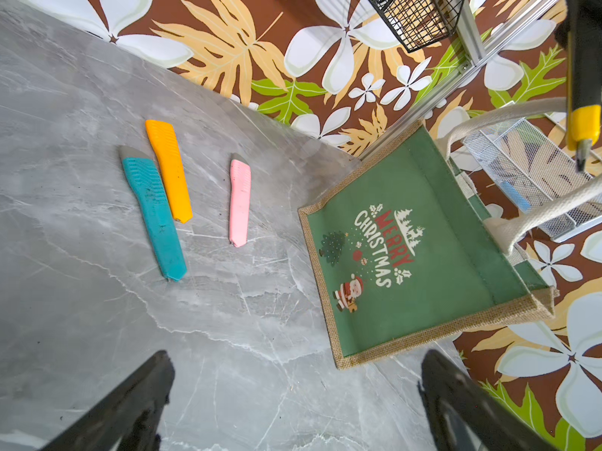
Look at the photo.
Prompt: Report the depth value at the point at (x=9, y=209). A rough figure will do. Don't use digits.
Response: twenty centimetres

Prompt: The point at (x=213, y=105) and the point at (x=206, y=298): which of them is farther from the lens?
Response: the point at (x=213, y=105)

Prompt: Give the depth of the point at (x=91, y=296) relative to the camera. A rough figure will do. Don't use digits.
Response: twenty-one centimetres

Prompt: distance from camera to the point at (x=199, y=15)? A rough figure will do. Don't use digits.
Response: forty-one centimetres

Prompt: How much farther away does the point at (x=297, y=131) sit than the point at (x=463, y=207)? A rough figure will do. Don't use digits.
Response: forty-two centimetres

